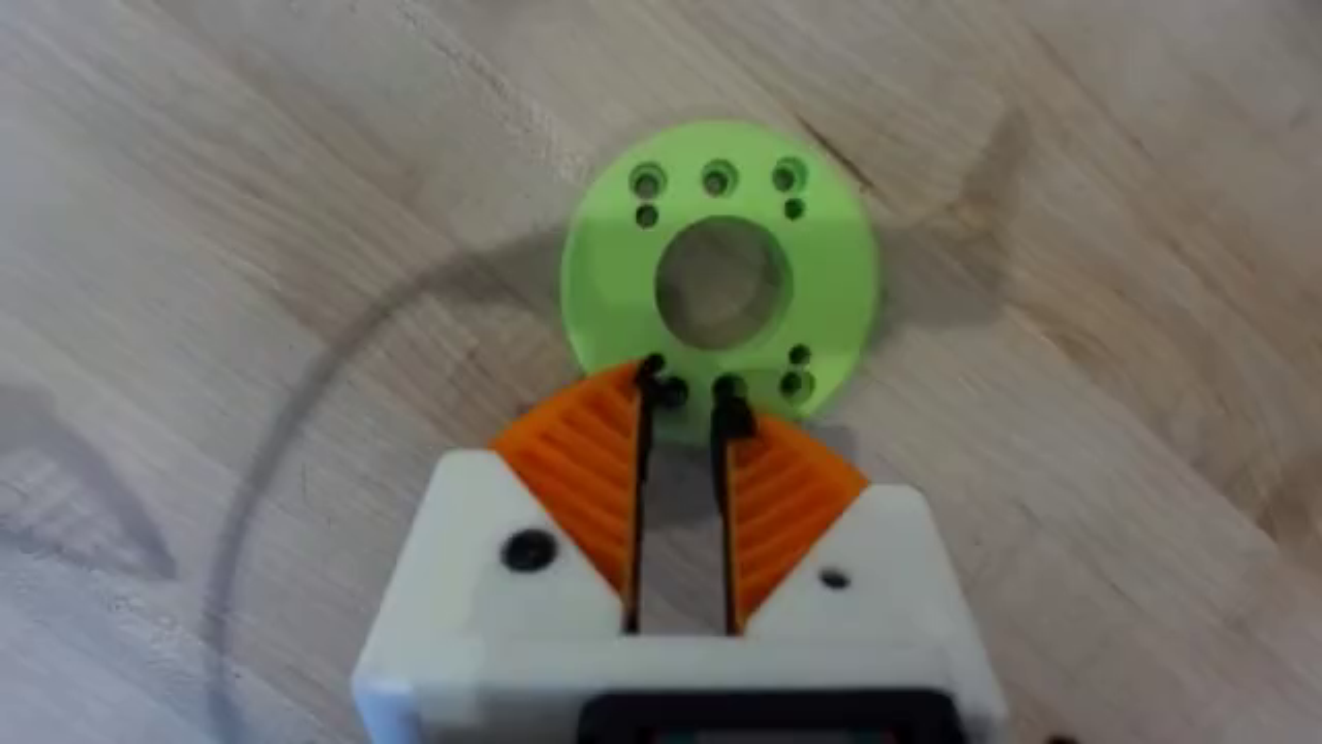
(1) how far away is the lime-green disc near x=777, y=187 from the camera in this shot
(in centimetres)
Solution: 20.7 centimetres
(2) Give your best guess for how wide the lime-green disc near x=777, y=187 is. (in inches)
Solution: 3.5 inches
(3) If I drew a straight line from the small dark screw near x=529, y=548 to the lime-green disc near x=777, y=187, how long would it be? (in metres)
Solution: 0.127 metres
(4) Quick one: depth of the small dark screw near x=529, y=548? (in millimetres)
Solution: 122 millimetres
